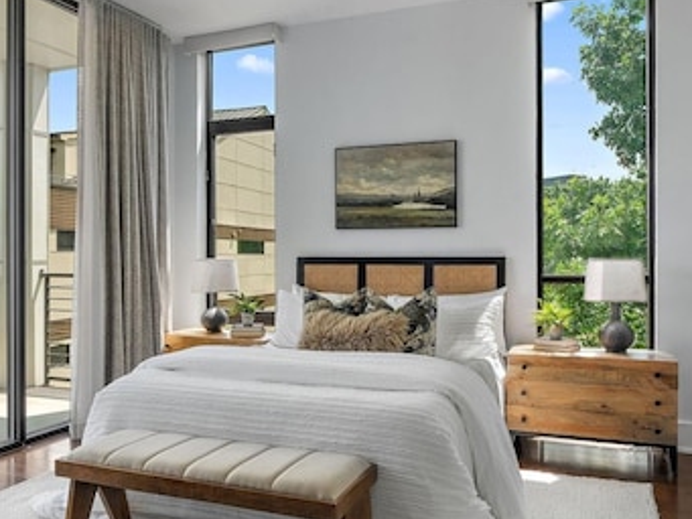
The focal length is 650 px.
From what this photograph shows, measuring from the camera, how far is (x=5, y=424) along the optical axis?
4.14 metres

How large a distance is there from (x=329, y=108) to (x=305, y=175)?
513 mm

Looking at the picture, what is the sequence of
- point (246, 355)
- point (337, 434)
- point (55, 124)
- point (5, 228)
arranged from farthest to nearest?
point (55, 124), point (5, 228), point (246, 355), point (337, 434)

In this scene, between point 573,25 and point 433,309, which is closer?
point 433,309

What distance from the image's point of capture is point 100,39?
4339 mm

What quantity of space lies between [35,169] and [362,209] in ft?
7.60

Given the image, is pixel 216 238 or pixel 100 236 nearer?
pixel 100 236

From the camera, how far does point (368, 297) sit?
144 inches

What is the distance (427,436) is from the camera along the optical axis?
2184 mm

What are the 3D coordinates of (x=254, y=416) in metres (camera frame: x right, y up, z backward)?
(-0.34, -0.59, -2.40)

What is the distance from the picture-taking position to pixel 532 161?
13.8 ft

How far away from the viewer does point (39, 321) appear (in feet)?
15.5

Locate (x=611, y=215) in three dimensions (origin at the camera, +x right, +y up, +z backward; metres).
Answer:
(1.68, 0.27, -4.08)

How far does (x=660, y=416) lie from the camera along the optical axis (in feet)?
11.1

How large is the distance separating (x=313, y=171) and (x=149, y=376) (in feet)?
7.89

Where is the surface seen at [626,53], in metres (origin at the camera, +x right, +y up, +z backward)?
(1.77, 1.29, -4.10)

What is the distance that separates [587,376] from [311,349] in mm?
1523

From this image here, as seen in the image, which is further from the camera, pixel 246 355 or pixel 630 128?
pixel 630 128

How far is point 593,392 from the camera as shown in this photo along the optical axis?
351 centimetres

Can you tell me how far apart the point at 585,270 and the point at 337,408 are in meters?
2.31

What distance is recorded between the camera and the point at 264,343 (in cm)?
421

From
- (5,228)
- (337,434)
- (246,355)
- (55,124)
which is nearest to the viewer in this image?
(337,434)

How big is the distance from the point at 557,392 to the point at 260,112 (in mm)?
3025
